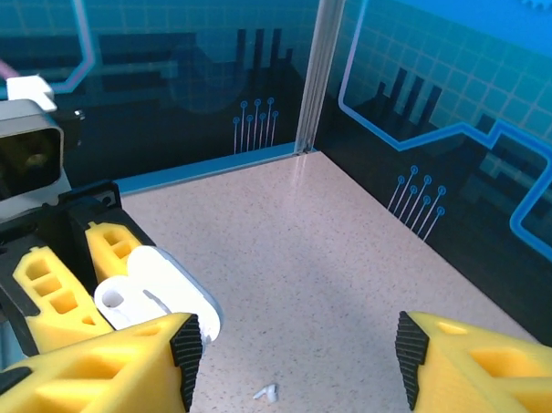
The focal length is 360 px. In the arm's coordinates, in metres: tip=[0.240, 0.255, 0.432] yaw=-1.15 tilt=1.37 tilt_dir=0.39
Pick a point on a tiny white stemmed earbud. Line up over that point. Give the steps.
Tiny white stemmed earbud: pixel (266, 393)
Going straight down, the gripper lands: below the picture
Offset right in the picture ≈ 0.027 m
Offset up in the picture ≈ 0.164 m
Picture right, in the arm's axes = (cos(yaw), sin(yaw)) = (cos(-1.15), sin(-1.15)) = (0.408, -0.913)
Picture up, in the arm's axes = (-sin(yaw), cos(yaw)) = (0.913, 0.408)
Move = offset right * picture right + offset up * picture up = 0.027 * (0.408, -0.913) + 0.164 * (0.913, 0.408) = (0.161, 0.042) m
Goal = tip + move = (0.240, 0.255) + (0.161, 0.042) = (0.401, 0.297) m
Length of the move = sqrt(0.161^2 + 0.042^2) = 0.166 m
Lined up to begin with (within 0.02 m)? 0.166 >= 0.02, so no
